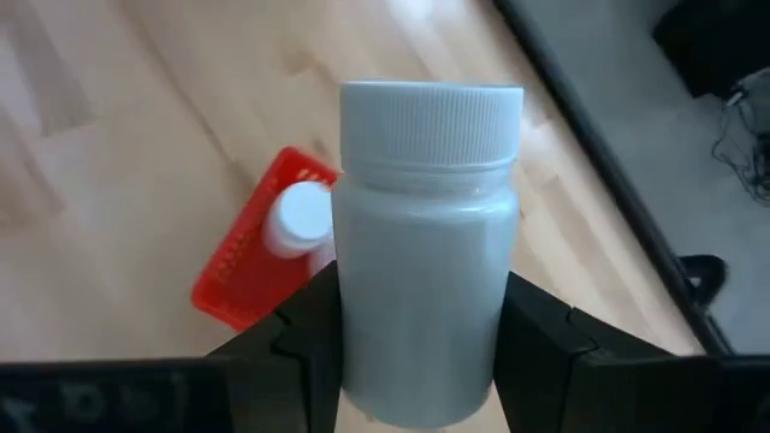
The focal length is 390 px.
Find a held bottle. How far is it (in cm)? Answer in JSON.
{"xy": [428, 251], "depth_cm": 6.7}
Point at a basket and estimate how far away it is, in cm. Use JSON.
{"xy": [247, 271], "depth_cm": 24.1}
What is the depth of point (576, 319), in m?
0.071
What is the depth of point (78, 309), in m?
0.235
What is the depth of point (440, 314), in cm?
7.2
